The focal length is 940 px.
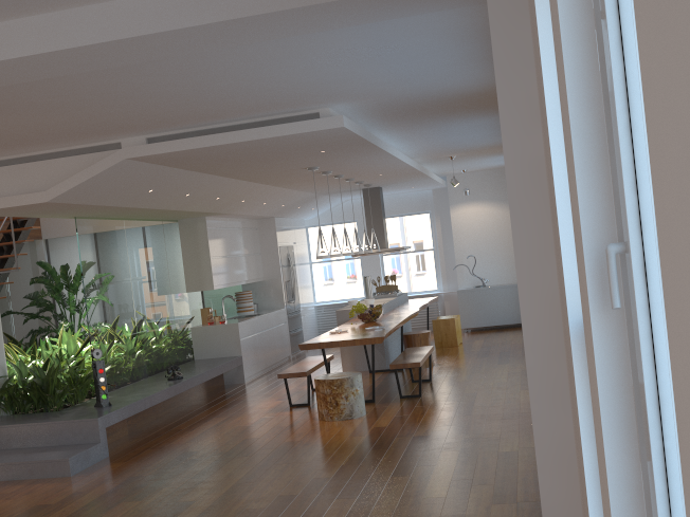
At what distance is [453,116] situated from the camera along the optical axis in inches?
344

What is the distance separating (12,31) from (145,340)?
7.13 meters

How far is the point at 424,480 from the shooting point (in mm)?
6249

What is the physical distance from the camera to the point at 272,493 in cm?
633

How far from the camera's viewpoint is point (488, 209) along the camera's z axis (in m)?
16.3

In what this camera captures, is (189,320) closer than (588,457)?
No

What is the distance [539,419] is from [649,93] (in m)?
2.56

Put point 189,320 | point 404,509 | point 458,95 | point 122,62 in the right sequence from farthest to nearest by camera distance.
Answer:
point 189,320 → point 458,95 → point 404,509 → point 122,62

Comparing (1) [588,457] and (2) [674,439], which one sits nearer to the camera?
(2) [674,439]

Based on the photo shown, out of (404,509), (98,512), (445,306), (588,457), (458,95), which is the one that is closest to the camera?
(588,457)

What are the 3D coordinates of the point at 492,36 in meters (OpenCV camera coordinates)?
(0.47, -0.71, 3.04)

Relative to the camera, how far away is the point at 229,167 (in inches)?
359

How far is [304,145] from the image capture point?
804 centimetres

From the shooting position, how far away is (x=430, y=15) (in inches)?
188

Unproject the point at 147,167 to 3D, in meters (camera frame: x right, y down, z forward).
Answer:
(-1.71, -0.79, 8.10)

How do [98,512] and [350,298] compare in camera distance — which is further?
[350,298]

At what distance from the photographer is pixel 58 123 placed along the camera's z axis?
655 centimetres

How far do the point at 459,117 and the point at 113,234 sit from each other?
4.17m

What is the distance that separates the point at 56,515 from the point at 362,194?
10154mm

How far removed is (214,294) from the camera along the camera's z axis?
13.7 metres

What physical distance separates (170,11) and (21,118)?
2532mm

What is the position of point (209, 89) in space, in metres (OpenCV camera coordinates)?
(-0.87, -1.08, 5.99)

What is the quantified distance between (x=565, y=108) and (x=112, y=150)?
6.57 meters
